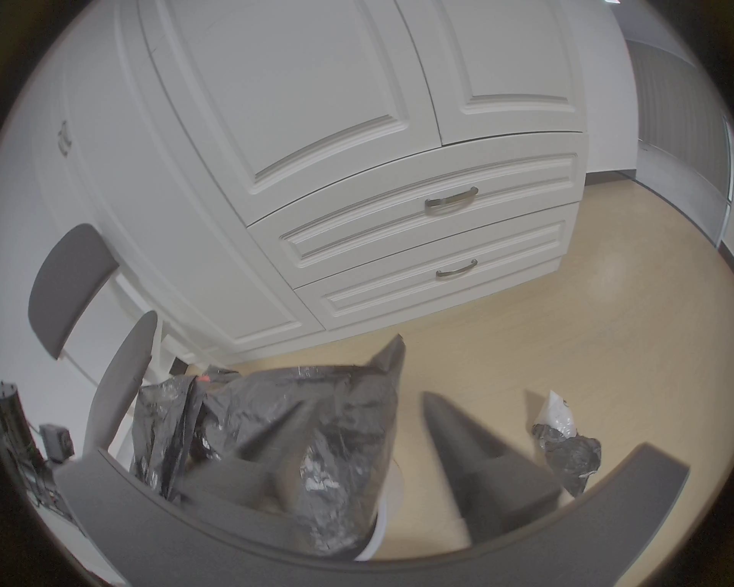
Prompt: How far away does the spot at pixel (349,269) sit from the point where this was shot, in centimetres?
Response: I'd estimate 44.9 centimetres.

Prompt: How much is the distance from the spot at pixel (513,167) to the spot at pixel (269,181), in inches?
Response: Close to 18.4 inches.

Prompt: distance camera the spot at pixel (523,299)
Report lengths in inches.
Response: About 20.1 inches from the camera.

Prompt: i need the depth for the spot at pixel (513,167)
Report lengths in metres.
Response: 0.294 metres, roughly.

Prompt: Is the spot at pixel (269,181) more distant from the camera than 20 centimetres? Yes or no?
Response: yes

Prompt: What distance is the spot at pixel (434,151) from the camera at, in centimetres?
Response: About 28.2 centimetres from the camera.

